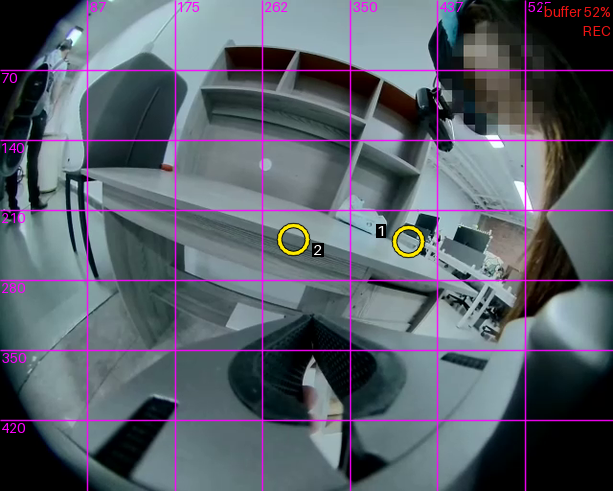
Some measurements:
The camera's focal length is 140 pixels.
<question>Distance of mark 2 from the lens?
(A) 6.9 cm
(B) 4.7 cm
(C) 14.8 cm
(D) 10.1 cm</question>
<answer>C</answer>
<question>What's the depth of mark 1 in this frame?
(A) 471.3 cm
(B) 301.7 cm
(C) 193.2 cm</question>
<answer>B</answer>
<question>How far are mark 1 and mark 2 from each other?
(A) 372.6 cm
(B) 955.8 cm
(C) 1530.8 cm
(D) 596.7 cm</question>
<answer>A</answer>
